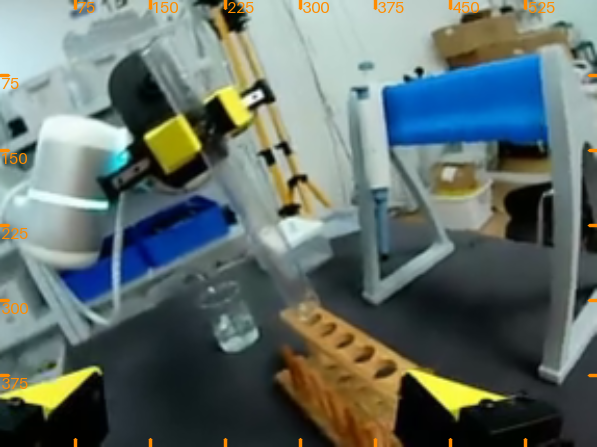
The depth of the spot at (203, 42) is 1.91 metres.
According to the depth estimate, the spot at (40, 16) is 1.90 metres from the camera.
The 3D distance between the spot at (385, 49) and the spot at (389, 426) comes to 3.16 metres.
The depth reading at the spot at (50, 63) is 1.98 metres.
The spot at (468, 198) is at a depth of 2.19 metres.
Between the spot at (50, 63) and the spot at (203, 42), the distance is 0.97 metres.
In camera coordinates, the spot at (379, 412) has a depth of 0.35 metres.
